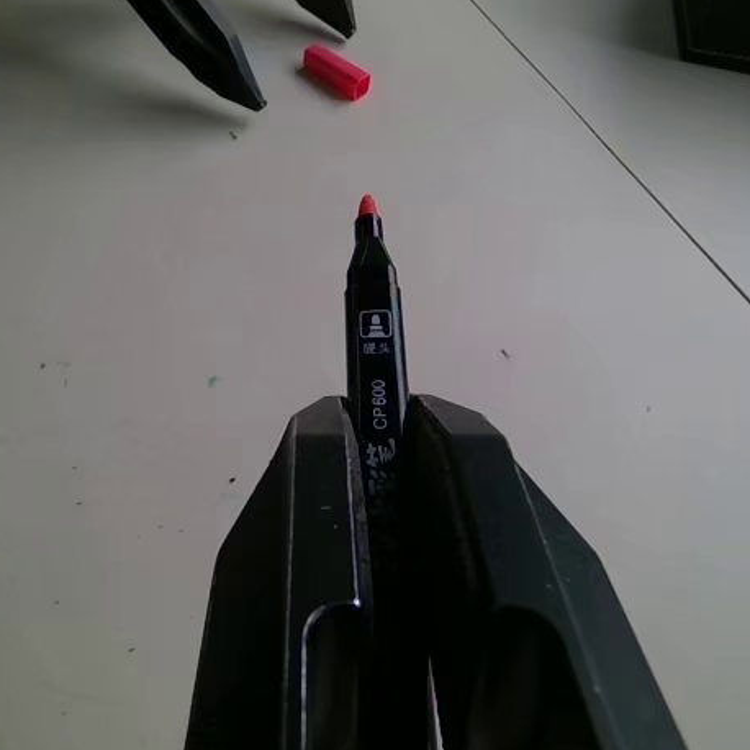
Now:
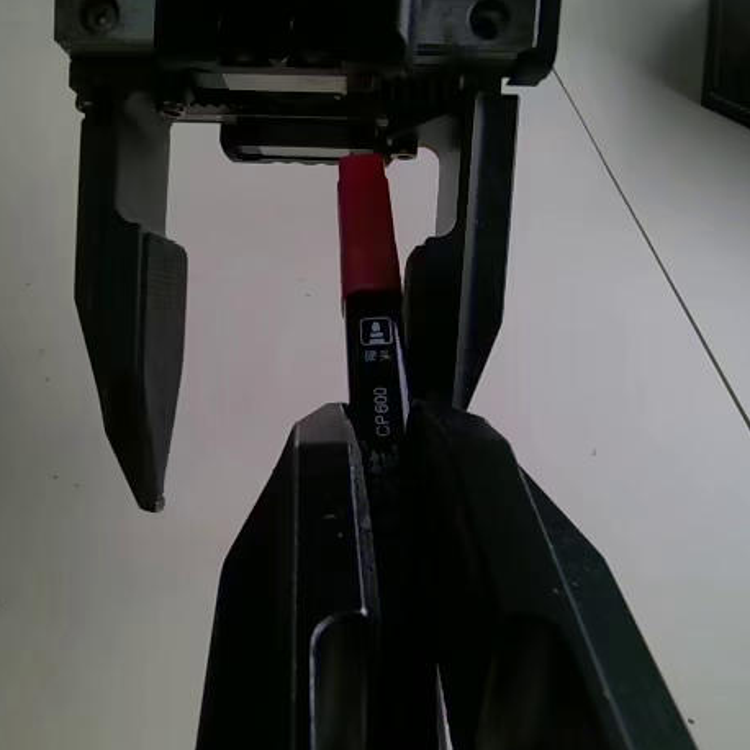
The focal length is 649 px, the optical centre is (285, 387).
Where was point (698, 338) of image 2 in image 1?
[728, 283]
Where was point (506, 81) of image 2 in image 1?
moved
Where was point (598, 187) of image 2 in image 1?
[597, 161]
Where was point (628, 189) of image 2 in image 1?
[626, 156]
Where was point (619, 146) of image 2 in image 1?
[609, 118]
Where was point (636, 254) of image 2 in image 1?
[648, 216]
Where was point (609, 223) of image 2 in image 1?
[616, 193]
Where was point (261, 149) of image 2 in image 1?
moved
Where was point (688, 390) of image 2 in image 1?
[729, 335]
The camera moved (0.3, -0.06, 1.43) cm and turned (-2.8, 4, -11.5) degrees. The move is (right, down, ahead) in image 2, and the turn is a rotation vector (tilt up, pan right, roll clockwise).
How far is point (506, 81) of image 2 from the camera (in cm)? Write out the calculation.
In image 1: it moved, so can't triangulate
Depth by eye ≈ 10.3 cm
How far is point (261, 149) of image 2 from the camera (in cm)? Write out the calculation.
In image 1: it moved, so can't triangulate
Depth by eye ≈ 12.4 cm
